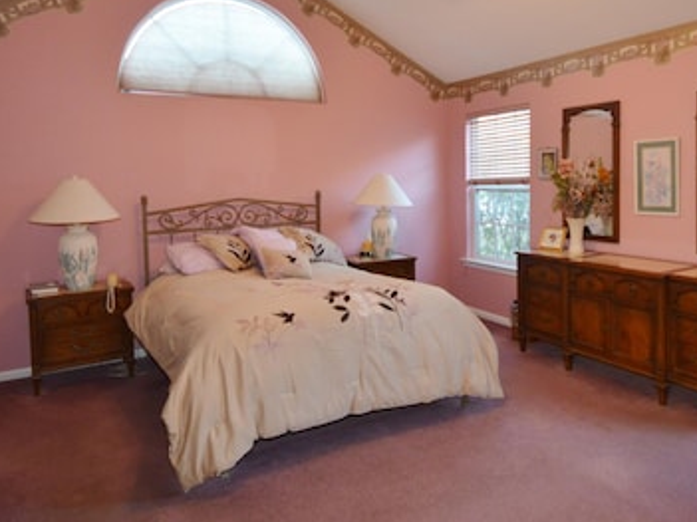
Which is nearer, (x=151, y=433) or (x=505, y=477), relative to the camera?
(x=505, y=477)

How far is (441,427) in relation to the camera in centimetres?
346

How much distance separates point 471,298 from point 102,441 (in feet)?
12.1

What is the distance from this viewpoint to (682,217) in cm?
400

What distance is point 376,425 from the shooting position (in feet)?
11.6

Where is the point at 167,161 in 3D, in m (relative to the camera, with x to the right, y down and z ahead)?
(-1.47, -0.82, 4.91)

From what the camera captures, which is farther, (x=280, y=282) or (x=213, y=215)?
(x=213, y=215)

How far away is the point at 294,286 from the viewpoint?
3.80 meters

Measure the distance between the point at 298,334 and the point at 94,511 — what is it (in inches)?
46.1

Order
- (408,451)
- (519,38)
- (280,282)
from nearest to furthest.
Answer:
(408,451), (280,282), (519,38)

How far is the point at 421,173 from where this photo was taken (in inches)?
237

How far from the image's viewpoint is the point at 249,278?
4.15 meters

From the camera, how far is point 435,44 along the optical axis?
5.37 metres

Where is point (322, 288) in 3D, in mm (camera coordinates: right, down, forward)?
(-151, 161, 3687)

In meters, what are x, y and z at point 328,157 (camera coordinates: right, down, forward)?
(-0.18, -0.97, 5.54)

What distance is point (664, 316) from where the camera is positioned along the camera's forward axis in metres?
3.65

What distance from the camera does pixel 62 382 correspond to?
4497mm

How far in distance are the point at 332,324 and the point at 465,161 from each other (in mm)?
3300

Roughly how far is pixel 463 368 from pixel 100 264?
292 centimetres

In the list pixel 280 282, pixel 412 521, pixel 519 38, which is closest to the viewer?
pixel 412 521

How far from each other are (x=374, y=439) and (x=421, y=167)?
3.35 metres

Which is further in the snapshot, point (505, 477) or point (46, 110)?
point (46, 110)

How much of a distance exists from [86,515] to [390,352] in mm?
1602
